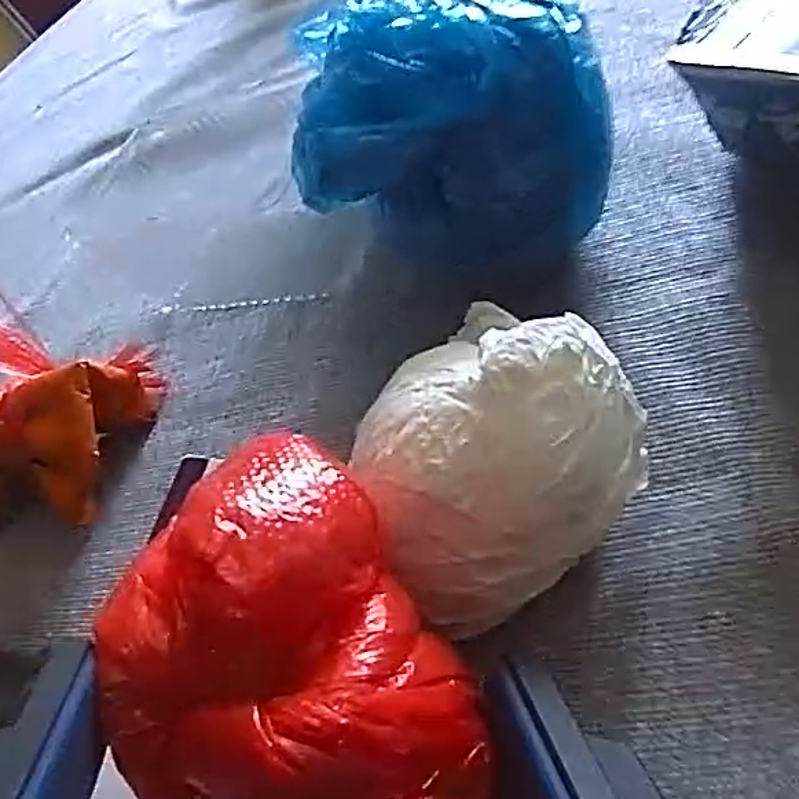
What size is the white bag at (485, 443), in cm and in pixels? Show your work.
Physical span ≈ 4.0 cm
Edge pixels: (414, 356), (581, 559)
Apparent span = √((581 − 414)² + (559 − 356)²) = 263 px
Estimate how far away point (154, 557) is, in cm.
11.3
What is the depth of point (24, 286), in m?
0.33
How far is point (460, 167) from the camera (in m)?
0.15
